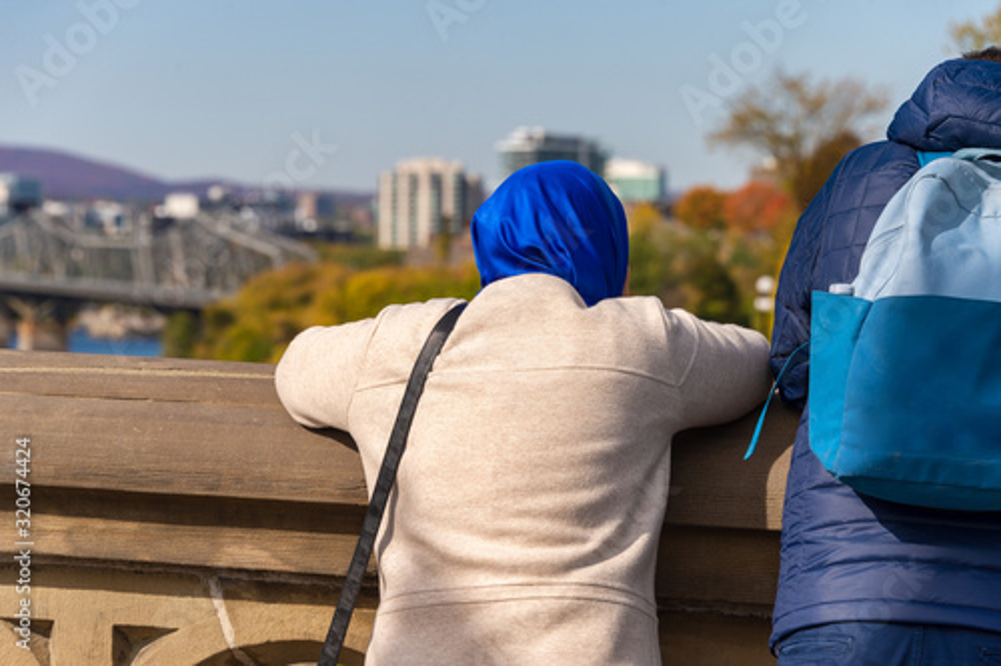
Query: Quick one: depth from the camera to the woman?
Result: 2.67 meters.
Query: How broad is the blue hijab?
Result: 0.23 meters.
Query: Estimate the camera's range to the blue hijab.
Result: 2.83 meters.
